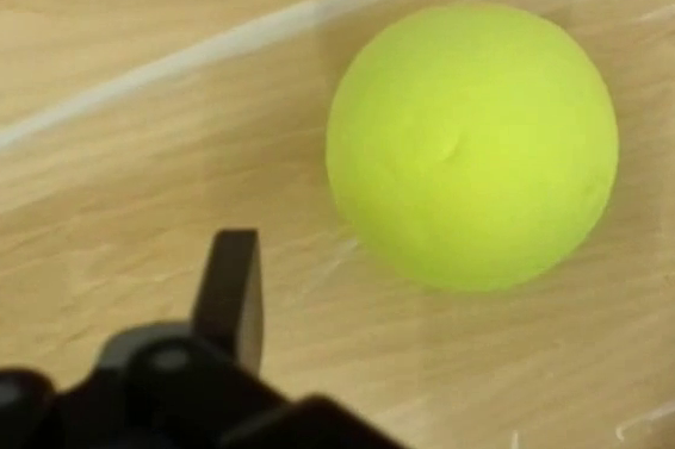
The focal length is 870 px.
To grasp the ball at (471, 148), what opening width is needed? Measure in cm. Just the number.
5.8
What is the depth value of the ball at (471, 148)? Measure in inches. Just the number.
6.4
